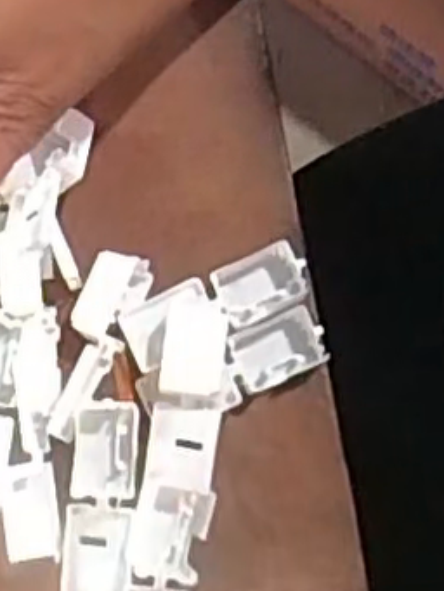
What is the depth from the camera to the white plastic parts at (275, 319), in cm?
31.6
